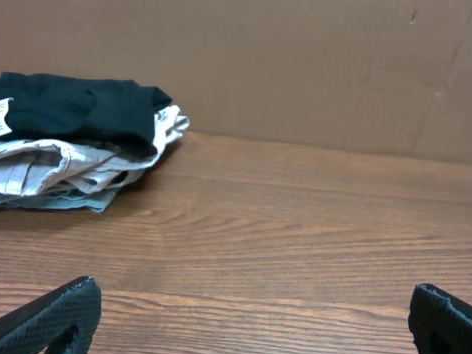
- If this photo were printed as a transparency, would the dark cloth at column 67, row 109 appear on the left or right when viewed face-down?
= right
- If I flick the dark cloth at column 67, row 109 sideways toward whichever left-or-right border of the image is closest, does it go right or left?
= left
